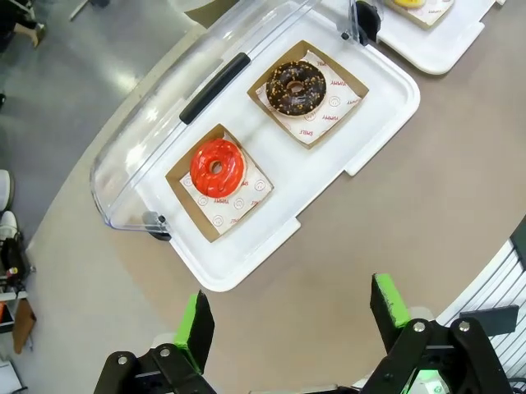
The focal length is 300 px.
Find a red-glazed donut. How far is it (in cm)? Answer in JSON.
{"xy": [218, 167], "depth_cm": 46.2}
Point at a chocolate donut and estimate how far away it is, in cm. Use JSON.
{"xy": [297, 85], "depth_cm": 43.4}
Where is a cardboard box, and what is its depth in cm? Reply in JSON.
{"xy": [298, 51], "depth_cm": 44.3}
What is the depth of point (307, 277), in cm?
43.6
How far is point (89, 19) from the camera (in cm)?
197.3
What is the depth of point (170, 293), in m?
0.497
